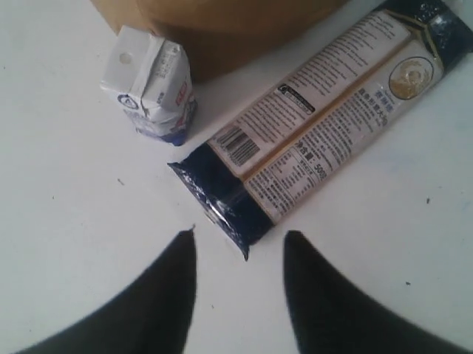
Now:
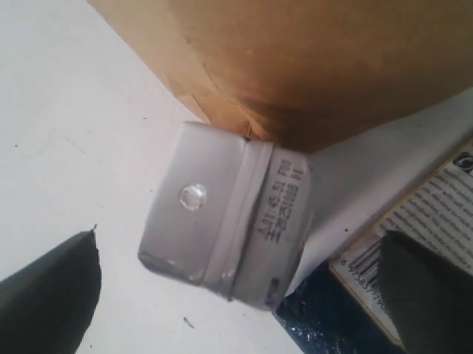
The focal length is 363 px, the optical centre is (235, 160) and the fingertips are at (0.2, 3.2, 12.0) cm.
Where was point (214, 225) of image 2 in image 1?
[135, 70]
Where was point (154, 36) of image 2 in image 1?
out of view
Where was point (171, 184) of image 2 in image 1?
[116, 53]
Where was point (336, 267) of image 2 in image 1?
[210, 141]
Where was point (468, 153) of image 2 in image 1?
[285, 84]
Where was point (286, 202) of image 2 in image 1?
[169, 62]
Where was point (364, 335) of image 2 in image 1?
[219, 172]
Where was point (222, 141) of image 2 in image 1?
[140, 34]
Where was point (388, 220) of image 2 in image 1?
[241, 117]
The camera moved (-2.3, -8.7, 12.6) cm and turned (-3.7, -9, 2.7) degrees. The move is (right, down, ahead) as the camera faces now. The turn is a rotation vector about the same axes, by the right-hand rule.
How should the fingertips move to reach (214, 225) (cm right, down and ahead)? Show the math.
Same point in image 1: (135, 70)
Lens distortion: small
With the camera's turn undone = (135, 70) rotated by (3.7, 9, -2.7) degrees = (188, 51)
Shift in y = 51 - 225 = -174 px
Pixels from centre = 51 - 160 = -109 px
Depth = (focal length * move down - pixels from centre * move ahead) / shift = (363 * (-8.7) - (-109) * 12.6) / (-174) = (-3158.1 - (-1373.4)) / (-174) = -1784.7 / (-174) = 10.3 cm
Right of the camera = (x - centre x) * depth / focal length = (214 - 235) * 10.3 / 363 = -0.6 cm
Down from the camera = (y - centre y) * depth / focal length = (225 - 160) * 10.3 / 363 = 1.8 cm
From the fingertips = (right, down, depth) - fingertips = (-0.6, 1.8, 10.3) - (0.2, 3.2, 12.0) = (-0.8, -1.4, -1.7) cm
If I closed now, would that point be between the fingertips? no
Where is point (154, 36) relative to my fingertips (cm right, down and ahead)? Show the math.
Same point in image 1: out of view, so can't triangulate
Depth ≈ 10.2 cm
Right of the camera = (x - centre x) * depth / focal length = (154 - 235) * 10.2 / 363 = -2.3 cm
Down from the camera = (y - centre y) * depth / focal length = (36 - 160) * 10.2 / 363 = -3.5 cm
From the fingertips = (right, down, depth) - fingertips = (-2.3, -3.5, 10.2) - (0.2, 3.2, 12.0) = (-2.5, -6.7, -1.8) cm
If I closed now, would that point be between the fingertips? no
